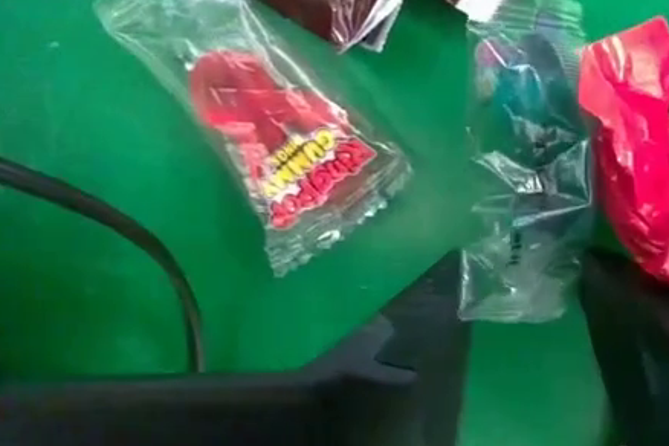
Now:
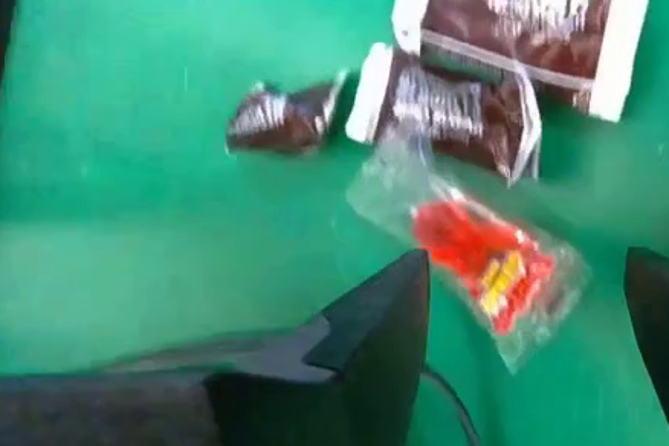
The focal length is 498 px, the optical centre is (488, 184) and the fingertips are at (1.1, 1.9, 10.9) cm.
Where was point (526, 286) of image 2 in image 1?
[328, 176]
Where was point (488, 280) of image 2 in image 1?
[279, 158]
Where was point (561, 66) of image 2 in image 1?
out of view
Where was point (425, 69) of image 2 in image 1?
out of view
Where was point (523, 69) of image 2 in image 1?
out of view
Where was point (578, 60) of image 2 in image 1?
out of view
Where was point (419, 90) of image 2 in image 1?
out of view
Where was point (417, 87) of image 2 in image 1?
out of view
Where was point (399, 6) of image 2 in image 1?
out of view
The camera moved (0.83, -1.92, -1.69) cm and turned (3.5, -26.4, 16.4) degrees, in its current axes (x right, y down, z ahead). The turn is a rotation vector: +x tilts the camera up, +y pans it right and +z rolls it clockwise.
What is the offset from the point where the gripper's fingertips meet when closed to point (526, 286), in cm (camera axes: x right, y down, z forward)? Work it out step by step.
In image 1: (328, 176)
Lens distortion: small
Corrected for the turn = (328, 176) rotated by (-3.5, 26.4, -16.4) degrees = (569, 218)
Disparity in y = 218 - 286 = -68 px
Pixels from centre = 218 - 184 = 34 px
Depth = (focal length * move down - pixels from centre * move ahead) / disparity = (498 * (-1.92) - 34 * (-1.69)) / (-68) = (-956.16 - (-57.46)) / (-68) = -898.7 / (-68) = 13.2 cm
Right of the camera = (x - centre x) * depth / focal length = (526 - 488) * 13.2 / 498 = 1.0 cm
Down from the camera = (y - centre y) * depth / focal length = (286 - 184) * 13.2 / 498 = 2.7 cm
From the fingertips = (right, down, depth) - fingertips = (1.0, 2.7, 13.2) - (1.1, 1.9, 10.9) = (-0.1, 0.8, 2.3) cm
Between the fingers? no
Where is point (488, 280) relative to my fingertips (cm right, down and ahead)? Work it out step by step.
In image 1: (279, 158)
Lens distortion: small
Corrected for the turn = (279, 158) rotated by (-3.5, 26.4, -16.4) degrees = (522, 213)
Disparity in y = 213 - 280 = -67 px
Pixels from centre = 213 - 184 = 29 px
Depth = (focal length * move down - pixels from centre * move ahead) / disparity = (498 * (-1.92) - 29 * (-1.69)) / (-67) = (-956.16 - (-49.01)) / (-67) = -907.15 / (-67) = 13.5 cm
Right of the camera = (x - centre x) * depth / focal length = (488 - 488) * 13.5 / 498 = 0.0 cm
Down from the camera = (y - centre y) * depth / focal length = (280 - 184) * 13.5 / 498 = 2.6 cm
From the fingertips = (right, down, depth) - fingertips = (0.0, 2.6, 13.5) - (1.1, 1.9, 10.9) = (-1.1, 0.7, 2.6) cm
Between the fingers? no
